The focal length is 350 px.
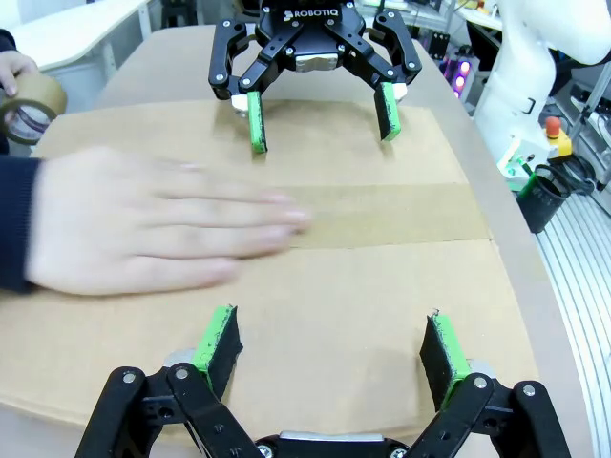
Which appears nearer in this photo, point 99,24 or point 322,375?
point 322,375

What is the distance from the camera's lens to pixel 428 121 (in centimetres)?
26.3

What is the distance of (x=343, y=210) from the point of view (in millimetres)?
202

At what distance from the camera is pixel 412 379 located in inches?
5.41

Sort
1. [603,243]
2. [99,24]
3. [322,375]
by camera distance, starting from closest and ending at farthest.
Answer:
[322,375] → [603,243] → [99,24]

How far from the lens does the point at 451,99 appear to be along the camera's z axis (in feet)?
1.62

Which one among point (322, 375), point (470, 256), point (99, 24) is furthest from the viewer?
point (99, 24)

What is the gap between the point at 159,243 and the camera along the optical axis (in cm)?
16.9

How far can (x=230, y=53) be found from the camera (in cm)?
23.1

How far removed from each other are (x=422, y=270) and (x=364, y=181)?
7.2cm

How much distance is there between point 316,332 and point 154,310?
79 mm

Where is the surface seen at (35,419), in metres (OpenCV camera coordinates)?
(-0.214, 0.147, 0.185)

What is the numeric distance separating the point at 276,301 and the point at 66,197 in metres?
0.12

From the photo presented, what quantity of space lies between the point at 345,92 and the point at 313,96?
0.05 m

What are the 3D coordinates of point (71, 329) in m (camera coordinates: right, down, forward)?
(-0.117, 0.048, 0.141)

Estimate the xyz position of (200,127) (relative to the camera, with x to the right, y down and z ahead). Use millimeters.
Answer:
(-78, -79, 239)

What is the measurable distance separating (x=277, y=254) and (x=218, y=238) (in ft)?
0.11

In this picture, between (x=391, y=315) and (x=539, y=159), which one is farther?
(x=539, y=159)

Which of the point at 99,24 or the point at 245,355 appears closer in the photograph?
the point at 245,355

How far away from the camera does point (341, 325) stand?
0.15 m

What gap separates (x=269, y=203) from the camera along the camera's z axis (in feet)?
0.65

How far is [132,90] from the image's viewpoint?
0.47 m
